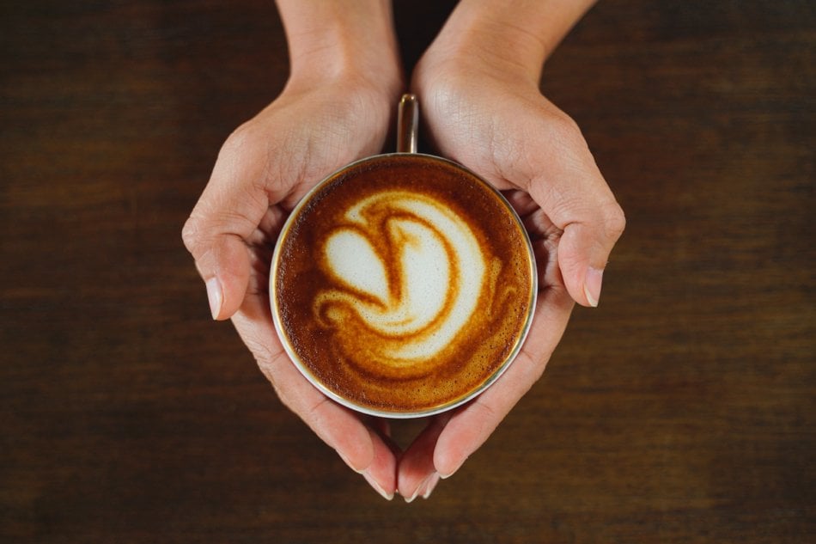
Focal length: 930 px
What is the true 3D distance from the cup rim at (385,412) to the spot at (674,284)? 0.137 metres
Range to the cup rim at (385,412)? 0.330 metres
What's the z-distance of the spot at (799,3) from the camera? 0.403 metres
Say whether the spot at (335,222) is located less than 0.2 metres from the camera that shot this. nope
